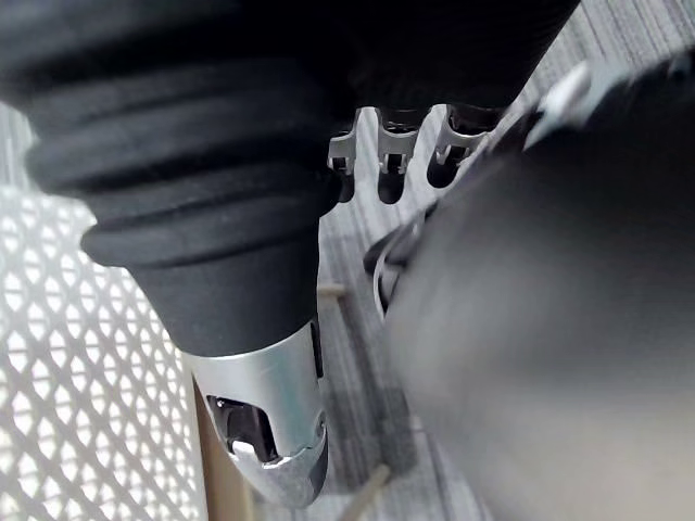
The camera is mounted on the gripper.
[request] What's the camera's distance to the spot at pixel (626, 241)? (in inches)
[reply] about 3.5 in
[request] Would you say the spot at pixel (219, 160) is behind the spot at pixel (521, 417), depth-wise, from the camera's view? Yes or no?
[reply] no
[request] The spot at pixel (667, 382) — depth? (in inches)
[reply] about 2.9 in
[request] does the spot at pixel (635, 186) sit further than 2 in away from the lens
Yes or no?
[reply] yes
